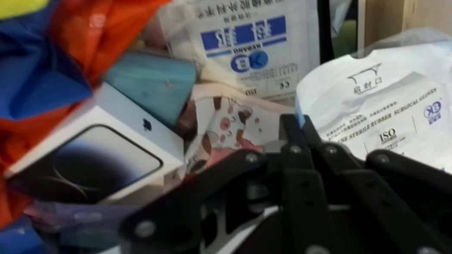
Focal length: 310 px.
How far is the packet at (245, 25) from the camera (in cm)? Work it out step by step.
Physical size ~ 13.7 cm
Edge pixels: (161, 25), (317, 25)
Apparent size = 317 - 161 = 156 px
Depth = focal length * physical size / apparent size = 310 * 13.7 / 156 = 27.2 cm
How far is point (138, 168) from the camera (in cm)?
28.2
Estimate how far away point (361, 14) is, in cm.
34.0
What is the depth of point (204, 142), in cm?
30.0
